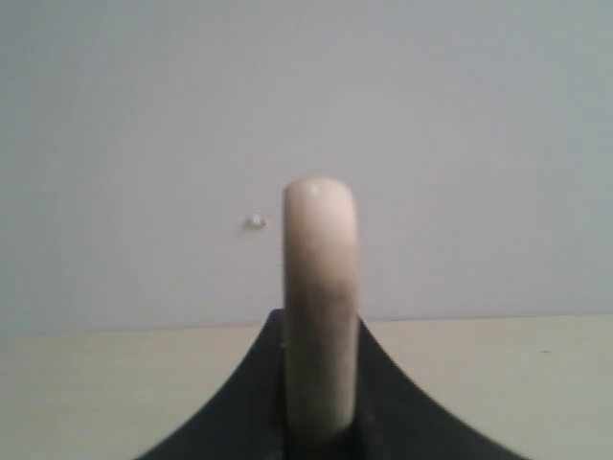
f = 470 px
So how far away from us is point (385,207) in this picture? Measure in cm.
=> 49.7
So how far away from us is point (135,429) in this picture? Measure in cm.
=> 43.4
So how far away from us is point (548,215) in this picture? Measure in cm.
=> 47.8
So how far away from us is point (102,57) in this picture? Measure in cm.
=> 47.7
